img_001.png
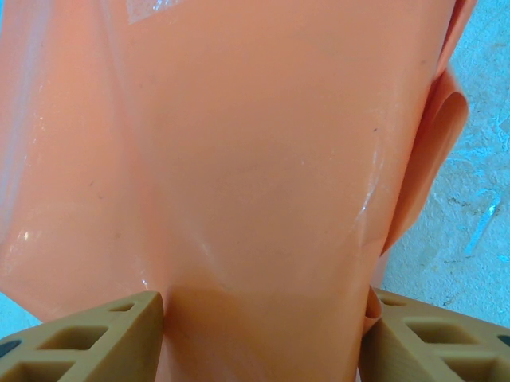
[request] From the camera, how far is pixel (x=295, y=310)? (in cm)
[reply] 7.0 centimetres
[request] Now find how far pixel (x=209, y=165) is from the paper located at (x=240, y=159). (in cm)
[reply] 0.9 centimetres
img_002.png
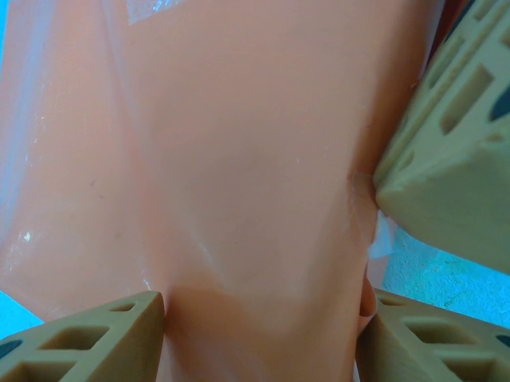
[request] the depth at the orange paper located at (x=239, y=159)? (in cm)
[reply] 8.0 centimetres
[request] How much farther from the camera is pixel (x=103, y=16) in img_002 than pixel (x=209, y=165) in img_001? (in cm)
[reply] 3.0 centimetres
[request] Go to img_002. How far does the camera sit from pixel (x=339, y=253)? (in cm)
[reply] 6.7 centimetres
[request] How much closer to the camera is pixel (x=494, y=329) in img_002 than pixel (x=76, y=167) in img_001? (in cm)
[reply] 5.6 centimetres
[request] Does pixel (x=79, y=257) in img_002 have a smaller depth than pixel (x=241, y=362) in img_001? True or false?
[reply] False
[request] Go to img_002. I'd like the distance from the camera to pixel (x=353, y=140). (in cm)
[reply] 6.9 centimetres
